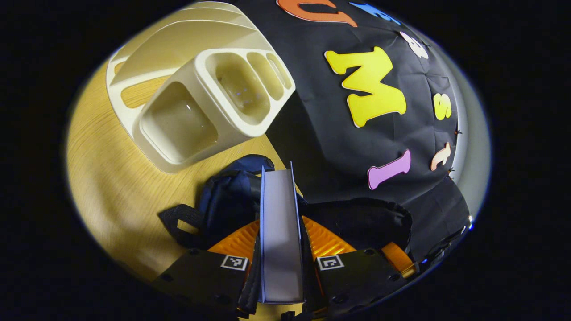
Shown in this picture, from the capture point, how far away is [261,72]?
0.162m

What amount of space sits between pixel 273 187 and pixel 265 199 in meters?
0.019

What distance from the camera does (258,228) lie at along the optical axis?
0.397 ft

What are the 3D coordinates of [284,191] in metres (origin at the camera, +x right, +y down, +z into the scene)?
(0.000, 0.034, 0.143)

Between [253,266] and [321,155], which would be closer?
[253,266]

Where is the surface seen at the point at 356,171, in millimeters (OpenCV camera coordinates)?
(327, 46, 580)

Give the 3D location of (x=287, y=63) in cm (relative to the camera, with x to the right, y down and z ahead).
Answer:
(1.0, -35.4, 33.7)

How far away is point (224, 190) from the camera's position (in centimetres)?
18.2

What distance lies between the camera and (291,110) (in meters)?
0.442

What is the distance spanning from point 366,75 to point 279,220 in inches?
22.03

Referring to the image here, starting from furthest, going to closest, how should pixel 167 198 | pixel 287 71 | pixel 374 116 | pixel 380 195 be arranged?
pixel 380 195, pixel 374 116, pixel 287 71, pixel 167 198

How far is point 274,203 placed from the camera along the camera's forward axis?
135 millimetres

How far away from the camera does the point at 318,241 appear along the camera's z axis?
95 millimetres

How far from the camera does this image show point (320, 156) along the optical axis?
560 mm

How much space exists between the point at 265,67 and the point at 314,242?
24.2cm

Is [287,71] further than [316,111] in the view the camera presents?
No

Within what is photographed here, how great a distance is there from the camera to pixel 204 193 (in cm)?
16.4

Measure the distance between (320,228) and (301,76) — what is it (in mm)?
458

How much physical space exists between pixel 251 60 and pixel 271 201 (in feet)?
0.699

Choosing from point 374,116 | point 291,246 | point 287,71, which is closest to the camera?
point 291,246

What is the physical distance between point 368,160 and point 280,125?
0.418 meters

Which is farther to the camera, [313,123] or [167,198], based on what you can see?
[313,123]

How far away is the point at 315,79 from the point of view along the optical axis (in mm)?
376
